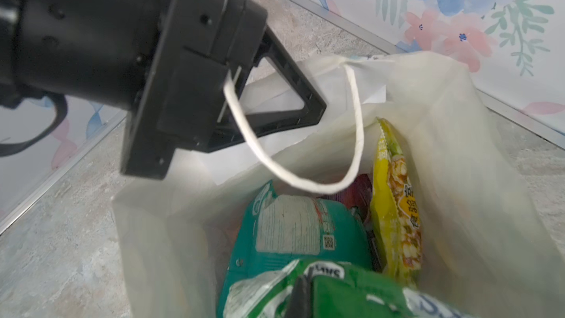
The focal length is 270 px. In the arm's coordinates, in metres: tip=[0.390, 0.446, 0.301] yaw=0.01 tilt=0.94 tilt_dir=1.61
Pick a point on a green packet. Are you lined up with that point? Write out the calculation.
Green packet: pixel (362, 311)
Where the gripper would land, going straight down: (308, 291)
Error right in the picture ≈ 0.016 m
Error up in the picture ≈ -0.005 m
Picture right, in the arm's axes = (cos(yaw), sin(yaw)) = (cos(0.01), sin(0.01)) = (1.000, 0.010)
Picture up, in the arm's axes = (-sin(yaw), cos(yaw)) = (-0.010, 1.000)
Move = error right * picture right + error up * picture up = 0.016 * (1.000, 0.010) + (-0.005) * (-0.010, 1.000) = (0.016, -0.005) m
Goal = tip + move = (0.390, 0.446) + (0.016, -0.005) = (0.406, 0.441) m
Length of the move = sqrt(0.016^2 + (-0.005)^2) = 0.017 m
Lined up (within 0.02 m)? 0.017 < 0.02, so yes
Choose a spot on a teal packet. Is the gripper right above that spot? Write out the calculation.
Teal packet: pixel (293, 230)
Where the gripper would land, going straight down: (308, 291)
Error right in the picture ≈ -0.019 m
Error up in the picture ≈ 0.041 m
Picture right, in the arm's axes = (cos(yaw), sin(yaw)) = (cos(0.01), sin(0.01)) = (1.000, 0.010)
Picture up, in the arm's axes = (-sin(yaw), cos(yaw)) = (-0.010, 1.000)
Move = error right * picture right + error up * picture up = -0.019 * (1.000, 0.010) + 0.041 * (-0.010, 1.000) = (-0.019, 0.041) m
Goal = tip + move = (0.390, 0.446) + (-0.019, 0.041) = (0.371, 0.487) m
Length of the move = sqrt((-0.019)^2 + 0.041^2) = 0.045 m
Lined up (within 0.02 m)? 0.045 >= 0.02, so no
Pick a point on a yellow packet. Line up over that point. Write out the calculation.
Yellow packet: pixel (398, 214)
Where the gripper would land, going straight down: (308, 291)
Error right in the picture ≈ 0.061 m
Error up in the picture ≈ 0.044 m
Picture right, in the arm's axes = (cos(yaw), sin(yaw)) = (cos(0.01), sin(0.01)) = (1.000, 0.010)
Picture up, in the arm's axes = (-sin(yaw), cos(yaw)) = (-0.010, 1.000)
Move = error right * picture right + error up * picture up = 0.061 * (1.000, 0.010) + 0.044 * (-0.010, 1.000) = (0.061, 0.045) m
Goal = tip + move = (0.390, 0.446) + (0.061, 0.045) = (0.451, 0.491) m
Length of the move = sqrt(0.061^2 + 0.045^2) = 0.076 m
Lined up before moving (within 0.02 m)? 0.076 >= 0.02, so no
